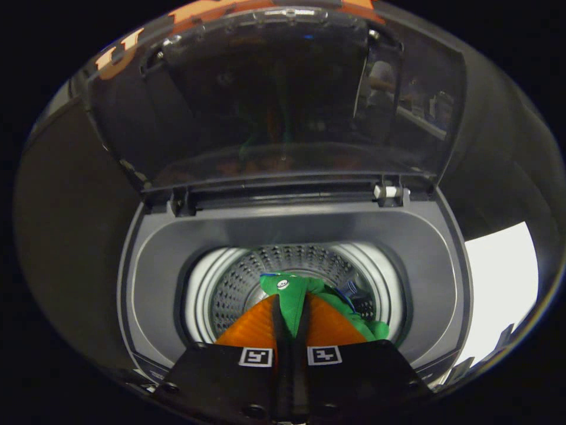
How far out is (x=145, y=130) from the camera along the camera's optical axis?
0.136 m

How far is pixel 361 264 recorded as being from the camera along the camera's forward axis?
0.717 ft

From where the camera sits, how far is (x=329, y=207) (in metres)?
0.178

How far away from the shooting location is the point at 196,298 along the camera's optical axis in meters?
0.213

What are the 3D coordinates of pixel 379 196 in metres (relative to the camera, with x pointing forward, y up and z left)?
(0.171, 0.019, -0.094)

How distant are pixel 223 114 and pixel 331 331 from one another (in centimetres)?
19.0

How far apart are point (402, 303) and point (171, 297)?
0.295 metres

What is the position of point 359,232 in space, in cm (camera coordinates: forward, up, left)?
(20.0, -2.4, -8.4)

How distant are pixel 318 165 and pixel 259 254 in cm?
14.8

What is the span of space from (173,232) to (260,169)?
0.423 ft

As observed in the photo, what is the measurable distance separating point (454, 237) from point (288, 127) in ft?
0.653

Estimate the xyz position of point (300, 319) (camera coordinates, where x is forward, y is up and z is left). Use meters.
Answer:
(0.095, -0.071, -0.010)

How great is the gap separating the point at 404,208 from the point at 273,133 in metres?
0.147

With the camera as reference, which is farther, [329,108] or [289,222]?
[289,222]

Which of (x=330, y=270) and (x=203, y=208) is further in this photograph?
(x=330, y=270)

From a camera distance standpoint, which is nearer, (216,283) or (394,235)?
(394,235)

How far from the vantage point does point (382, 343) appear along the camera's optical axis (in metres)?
0.058

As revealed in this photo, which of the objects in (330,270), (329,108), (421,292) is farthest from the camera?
(330,270)

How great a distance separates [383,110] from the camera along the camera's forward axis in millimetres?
123

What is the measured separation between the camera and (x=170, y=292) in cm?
19.4

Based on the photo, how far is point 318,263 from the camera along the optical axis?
0.246 meters

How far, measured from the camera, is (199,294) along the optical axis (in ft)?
0.713

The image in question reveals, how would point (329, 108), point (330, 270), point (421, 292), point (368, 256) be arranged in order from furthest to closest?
point (330, 270) → point (368, 256) → point (421, 292) → point (329, 108)
